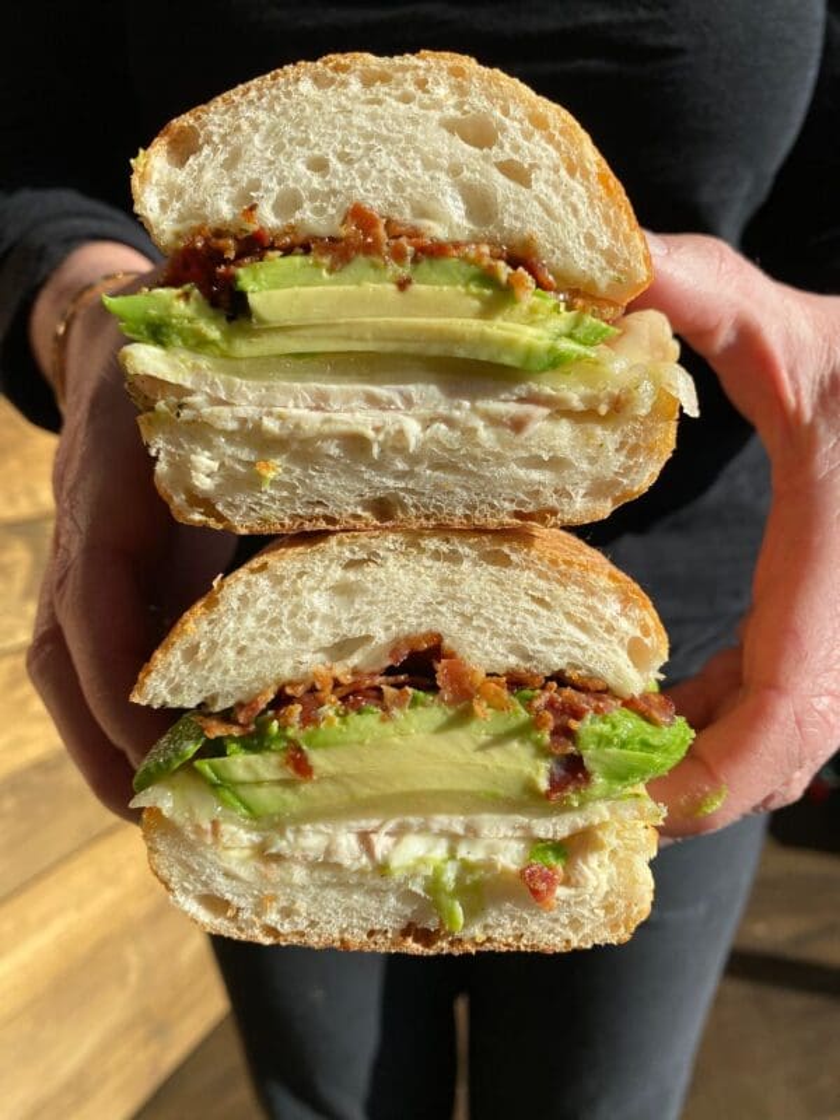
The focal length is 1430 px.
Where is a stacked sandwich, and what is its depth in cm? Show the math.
Position in the image: (409, 515)
Opposite edges: (374, 60), (430, 949)
Size in pixels = sqrt((430 - 374)**2 + (949 - 60)**2) = 891 px
True size ~ 16.9 cm
Depth = focal length * true size / size in pixels = 1430 * 16.9 / 891 = 27.1 cm
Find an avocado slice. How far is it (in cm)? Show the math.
Position in the image: (368, 314)
Opposite edges: (104, 301), (612, 331)
Size in pixels = sqrt((612 - 104)**2 + (331 - 301)**2) = 509 px
True size ~ 9.3 cm
Depth = focal length * true size / size in pixels = 1430 * 9.3 / 509 = 26.1 cm
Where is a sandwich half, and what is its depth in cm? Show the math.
Position in the image: (395, 308)
Opposite edges: (156, 241), (689, 380)
Size in pixels = sqrt((689 - 156)**2 + (380 - 241)**2) = 551 px
True size ~ 10.2 cm
Depth = focal length * true size / size in pixels = 1430 * 10.2 / 551 = 26.5 cm
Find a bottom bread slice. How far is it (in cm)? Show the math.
Position in the image: (395, 899)
Opposite edges: (156, 874), (651, 899)
Size in pixels = sqrt((651 - 156)**2 + (899 - 874)**2) = 496 px
True size ~ 10.1 cm
Depth = focal length * true size / size in pixels = 1430 * 10.1 / 496 = 29.1 cm
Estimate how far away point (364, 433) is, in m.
0.26
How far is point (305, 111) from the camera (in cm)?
25.9
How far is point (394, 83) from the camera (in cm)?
25.8
